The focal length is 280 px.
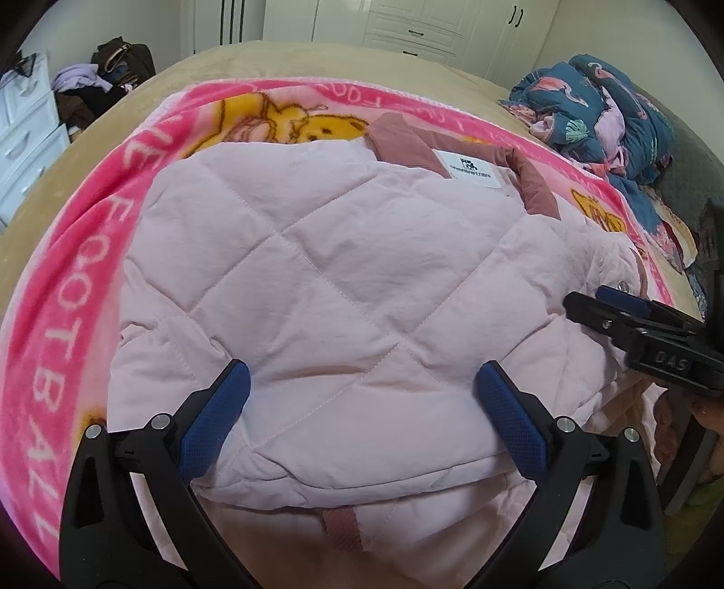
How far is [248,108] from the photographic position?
27.6 cm

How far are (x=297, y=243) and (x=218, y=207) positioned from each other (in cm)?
4.5

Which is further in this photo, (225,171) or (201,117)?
(201,117)

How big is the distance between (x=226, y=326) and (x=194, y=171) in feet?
0.304

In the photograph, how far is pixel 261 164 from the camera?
0.433ft

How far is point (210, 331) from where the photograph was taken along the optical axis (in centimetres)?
10.4

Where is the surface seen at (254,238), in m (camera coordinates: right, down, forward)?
(-0.047, -0.022, 0.114)

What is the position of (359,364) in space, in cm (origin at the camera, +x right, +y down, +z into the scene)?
(-0.1, 2.8, 10.1)

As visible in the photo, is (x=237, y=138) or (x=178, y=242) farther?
(x=237, y=138)

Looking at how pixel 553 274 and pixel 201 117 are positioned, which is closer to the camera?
pixel 553 274

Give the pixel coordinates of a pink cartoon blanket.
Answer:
[73, 253]

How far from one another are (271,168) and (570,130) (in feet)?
2.720

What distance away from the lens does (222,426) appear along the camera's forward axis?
0.253ft

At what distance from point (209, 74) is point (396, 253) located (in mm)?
719

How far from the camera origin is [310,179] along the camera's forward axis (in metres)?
0.132

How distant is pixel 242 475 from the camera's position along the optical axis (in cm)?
7.1

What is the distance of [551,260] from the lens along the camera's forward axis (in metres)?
0.138

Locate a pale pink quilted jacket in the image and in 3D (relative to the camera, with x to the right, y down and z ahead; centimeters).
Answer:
(343,281), at (-0.7, -0.3, 11.5)

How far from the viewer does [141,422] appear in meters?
0.082
